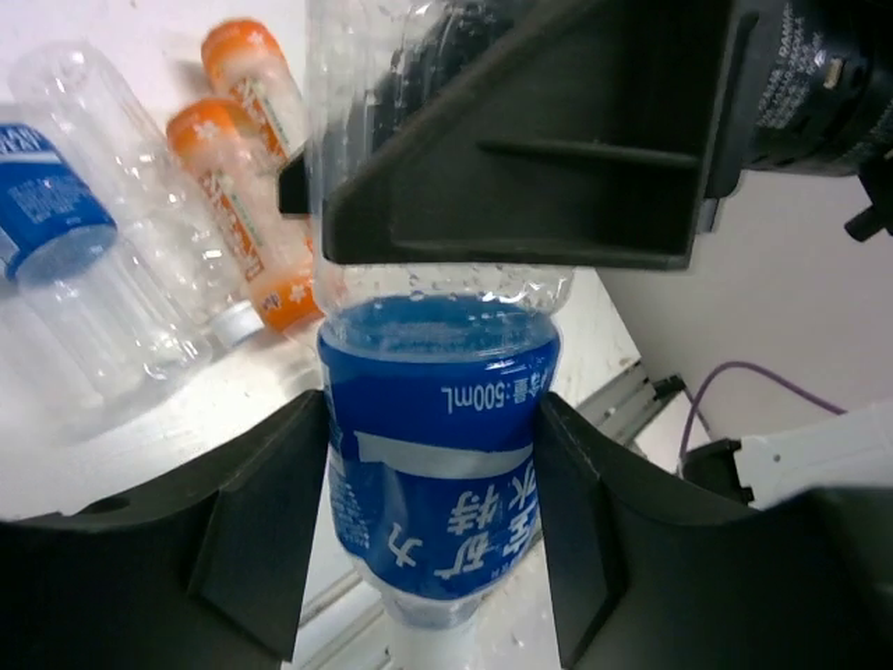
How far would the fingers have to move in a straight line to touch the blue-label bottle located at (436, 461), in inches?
0.9 inches
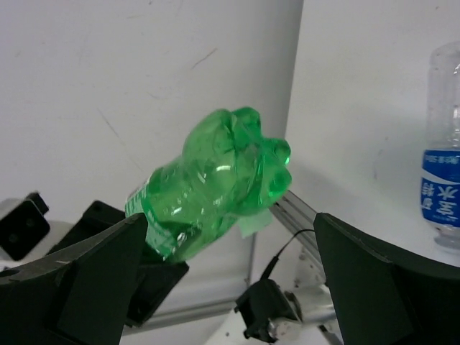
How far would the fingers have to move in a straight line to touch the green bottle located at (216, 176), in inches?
0.9 inches
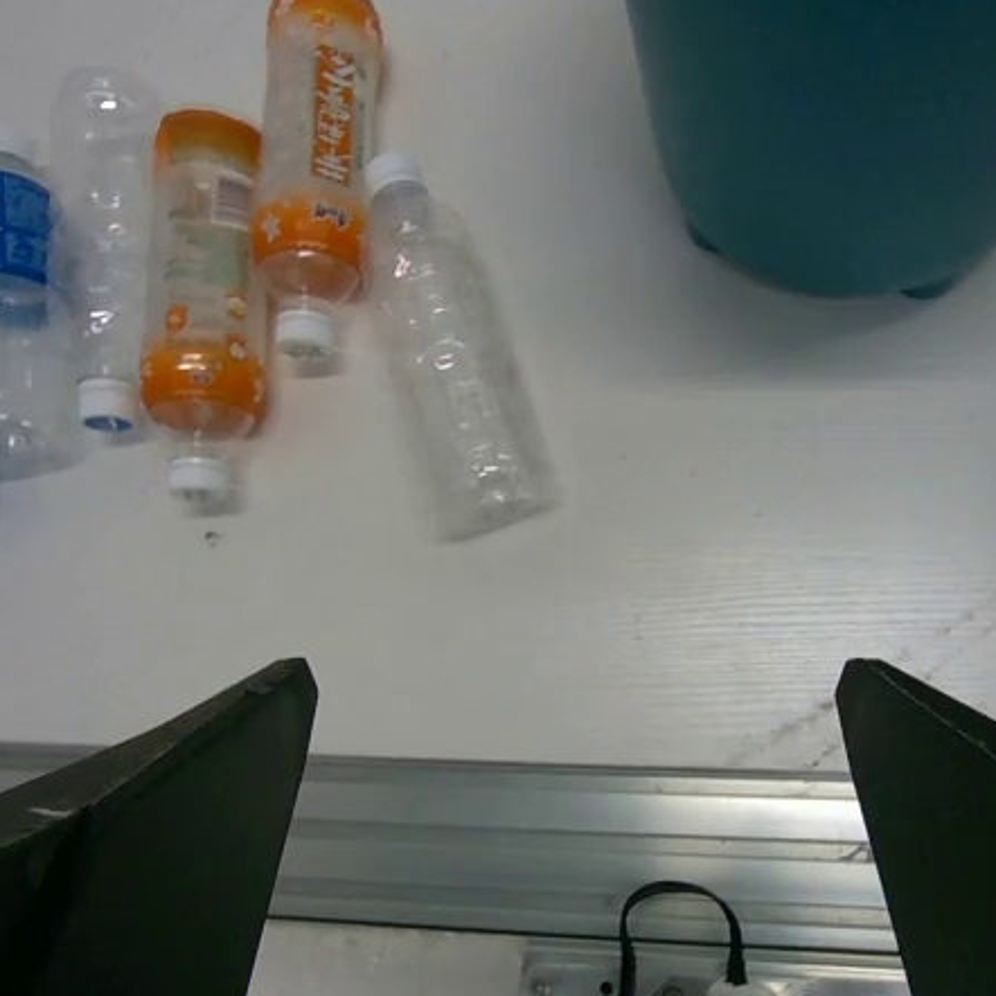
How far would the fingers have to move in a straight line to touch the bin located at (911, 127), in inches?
10.0 inches
